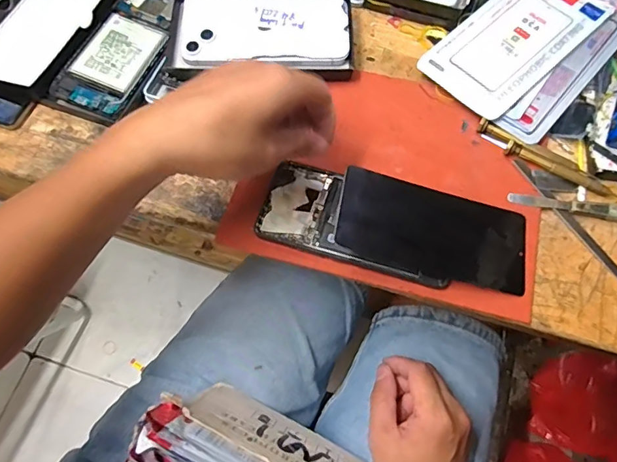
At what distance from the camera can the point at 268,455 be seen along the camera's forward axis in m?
0.381

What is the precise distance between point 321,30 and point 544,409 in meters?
0.760

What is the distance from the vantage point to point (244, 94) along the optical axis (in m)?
0.292

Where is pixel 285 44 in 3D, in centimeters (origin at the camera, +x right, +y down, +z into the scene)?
(-2.1, -17.9, 44.8)

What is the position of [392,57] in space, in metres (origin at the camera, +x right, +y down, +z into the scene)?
(0.084, -0.174, 0.465)

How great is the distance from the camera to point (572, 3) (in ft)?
1.443

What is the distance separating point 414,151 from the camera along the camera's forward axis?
0.422 m

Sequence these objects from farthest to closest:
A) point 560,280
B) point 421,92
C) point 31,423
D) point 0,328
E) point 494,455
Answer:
point 31,423 → point 494,455 → point 421,92 → point 560,280 → point 0,328

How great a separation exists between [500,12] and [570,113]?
4.67 inches

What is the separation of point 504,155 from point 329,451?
0.984 ft

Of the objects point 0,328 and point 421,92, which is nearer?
point 0,328

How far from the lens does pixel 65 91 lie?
0.443m

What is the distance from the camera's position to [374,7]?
48.2cm

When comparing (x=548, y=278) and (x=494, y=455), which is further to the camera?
(x=494, y=455)

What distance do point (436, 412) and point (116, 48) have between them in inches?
17.35

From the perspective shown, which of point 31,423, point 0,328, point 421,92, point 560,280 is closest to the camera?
point 0,328

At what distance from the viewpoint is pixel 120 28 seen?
0.471 metres

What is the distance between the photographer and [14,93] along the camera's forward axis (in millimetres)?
487

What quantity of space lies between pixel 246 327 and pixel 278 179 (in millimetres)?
156

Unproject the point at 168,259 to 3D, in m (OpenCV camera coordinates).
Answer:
(-0.319, 0.061, 1.118)

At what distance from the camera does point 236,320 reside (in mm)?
482

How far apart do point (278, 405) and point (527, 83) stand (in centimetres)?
38.1

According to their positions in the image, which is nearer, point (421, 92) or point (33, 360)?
point (421, 92)
